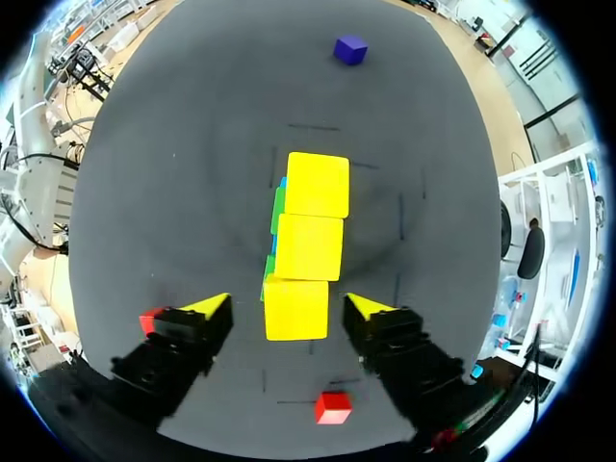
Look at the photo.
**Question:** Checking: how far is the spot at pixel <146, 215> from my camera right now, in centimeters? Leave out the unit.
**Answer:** 17.8

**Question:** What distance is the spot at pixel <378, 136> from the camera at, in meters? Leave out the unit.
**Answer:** 0.189

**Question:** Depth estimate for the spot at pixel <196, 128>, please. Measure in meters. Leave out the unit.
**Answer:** 0.186

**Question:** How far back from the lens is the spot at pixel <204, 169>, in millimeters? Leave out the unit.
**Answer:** 183

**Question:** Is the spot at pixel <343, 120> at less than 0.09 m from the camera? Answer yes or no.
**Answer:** no

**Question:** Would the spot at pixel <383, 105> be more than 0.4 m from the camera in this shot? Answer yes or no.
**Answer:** no

